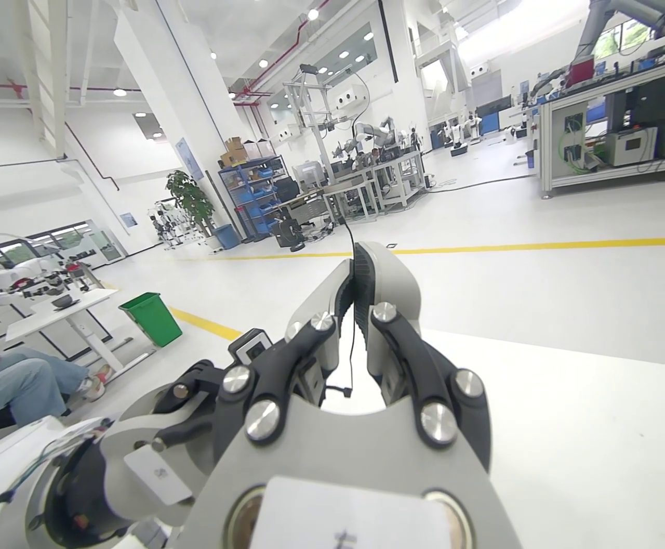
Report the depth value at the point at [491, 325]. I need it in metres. Approximately 1.25 m.
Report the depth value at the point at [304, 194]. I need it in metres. Approximately 3.92 m.
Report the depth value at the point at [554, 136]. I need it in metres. Approximately 2.25 m.
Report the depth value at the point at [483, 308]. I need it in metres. Approximately 1.38 m.
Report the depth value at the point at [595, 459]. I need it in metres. Approximately 0.23 m.
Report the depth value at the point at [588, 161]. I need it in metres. Approximately 2.22 m.
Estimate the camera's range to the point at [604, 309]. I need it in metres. Approximately 1.13 m.
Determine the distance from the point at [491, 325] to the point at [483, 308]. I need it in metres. Approximately 0.15 m.
